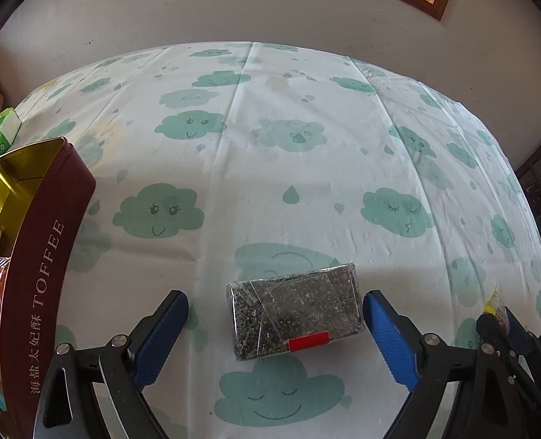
Operator: Q: distance between pixel column 398, row 256 and the red label strip at column 309, row 341 (cm)? Use a full sentence.
Robot: The segment joining pixel column 398, row 256 and the red label strip at column 309, row 341 has a length of 9.4 cm.
Operator: Tell me the distance from the viewpoint to the red label strip at column 309, row 341. Use cm. Use a full sentence.
Robot: The red label strip at column 309, row 341 sits 8.6 cm from the camera.
Operator: Which is at less depth: pixel column 120, row 81 or pixel column 398, row 256? Use a full sentence.
Robot: Of pixel column 120, row 81 and pixel column 398, row 256, nearest the camera position is pixel column 398, row 256.
Operator: Which is closer to where the photo was taken from, pixel column 101, row 294 or pixel column 379, row 319? Use a full sentence.
Robot: Between pixel column 101, row 294 and pixel column 379, row 319, the one closer to the camera is pixel column 379, row 319.
Operator: How far is pixel column 219, row 50 from pixel column 120, row 81 (cm)? Use a full sentence.
Robot: Measured point to point, pixel column 219, row 50 and pixel column 120, row 81 are 16.6 cm apart.
Operator: From where this photo was taken, how far away is pixel column 230, row 150 (cm)? Use a full sentence.
Robot: The z-distance from the camera to pixel column 230, row 150 is 17.2 cm.
Operator: Pixel column 379, row 319 and pixel column 101, row 294: distance (cm)? Use a full sentence.
Robot: The 3D distance between pixel column 379, row 319 and pixel column 101, row 294 comes to 15.6 cm.
Operator: What's the camera depth reading for pixel column 219, row 50 (cm)? Use a full sentence.
Robot: Pixel column 219, row 50 appears at a camera distance of 29.6 cm.
